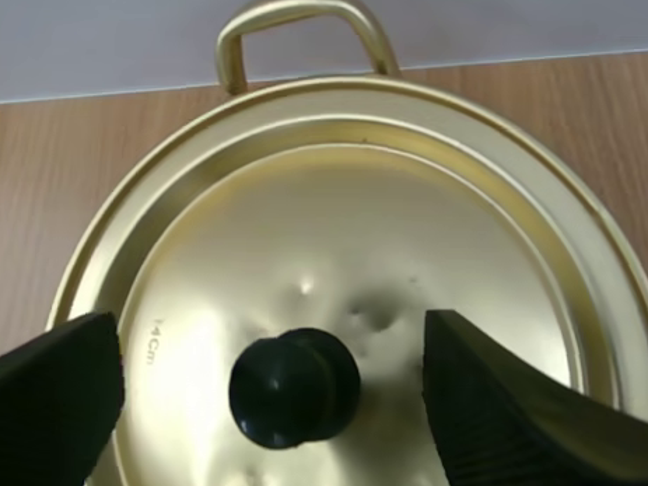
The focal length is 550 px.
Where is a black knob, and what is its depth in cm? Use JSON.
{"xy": [291, 388], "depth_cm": 11.6}
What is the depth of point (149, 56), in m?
0.24
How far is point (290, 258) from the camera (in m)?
0.15
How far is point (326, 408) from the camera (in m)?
0.12
